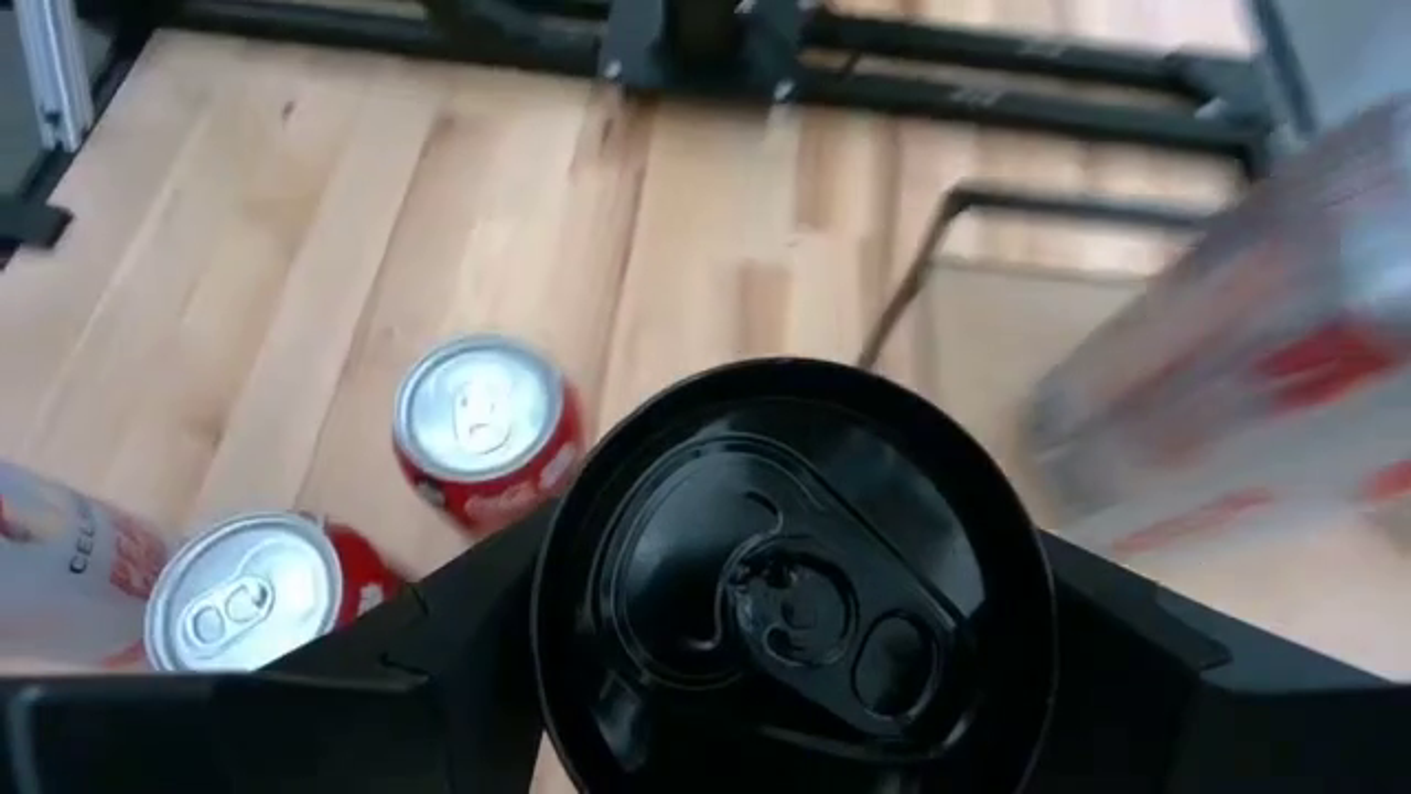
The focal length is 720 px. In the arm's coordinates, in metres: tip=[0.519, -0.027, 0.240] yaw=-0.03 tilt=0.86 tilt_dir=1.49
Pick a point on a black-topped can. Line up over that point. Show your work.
Black-topped can: at (796, 578)
Where the gripper would land: (768, 521)
Gap right in the picture ~ -0.002 m
Gap up in the picture ~ -0.015 m
Picture right, in the arm's axes = (cos(yaw), sin(yaw)) = (cos(-0.03), sin(-0.03)) = (1.000, -0.030)
Picture up, in the arm's axes = (-sin(yaw), cos(yaw)) = (0.030, 1.000)
Move = gap right * picture right + gap up * picture up = -0.002 * (1.000, -0.030) + (-0.015) * (0.030, 1.000) = (-0.002, -0.015) m
Target = tip + move = (0.519, -0.027) + (-0.002, -0.015) = (0.517, -0.042) m
Distance to move = sqrt((-0.002)**2 + (-0.015)**2) = 0.015 m
Lined up before the move (within 0.02 m)? 0.015 < 0.02, so yes
